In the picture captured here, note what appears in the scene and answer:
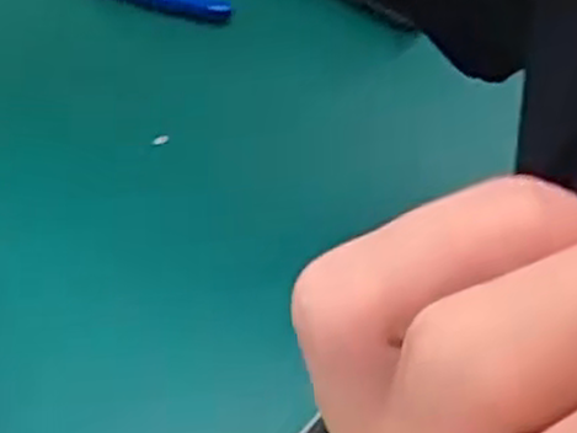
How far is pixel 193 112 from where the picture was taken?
0.565m

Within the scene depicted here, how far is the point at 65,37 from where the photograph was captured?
1.763 feet

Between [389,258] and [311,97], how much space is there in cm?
44.3

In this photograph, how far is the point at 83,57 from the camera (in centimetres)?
54.4

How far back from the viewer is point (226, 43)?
0.546 metres

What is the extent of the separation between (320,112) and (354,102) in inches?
0.83

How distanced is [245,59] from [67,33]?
4.04 inches

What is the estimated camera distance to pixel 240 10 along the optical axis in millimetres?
535

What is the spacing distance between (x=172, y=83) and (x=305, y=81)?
0.077 m

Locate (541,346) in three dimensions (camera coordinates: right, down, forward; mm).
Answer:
(26, 13, 100)

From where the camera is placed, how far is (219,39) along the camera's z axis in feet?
1.789

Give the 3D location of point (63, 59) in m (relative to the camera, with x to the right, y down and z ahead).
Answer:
(-0.129, -0.090, 0.543)

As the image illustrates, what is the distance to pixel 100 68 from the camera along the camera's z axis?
548 millimetres

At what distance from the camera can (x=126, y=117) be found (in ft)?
1.843

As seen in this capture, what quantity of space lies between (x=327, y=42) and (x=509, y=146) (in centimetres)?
11.7

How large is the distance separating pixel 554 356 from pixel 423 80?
1.485 feet

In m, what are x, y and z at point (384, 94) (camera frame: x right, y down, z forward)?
(0.055, -0.070, 0.551)

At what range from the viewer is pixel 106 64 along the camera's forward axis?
0.548 m
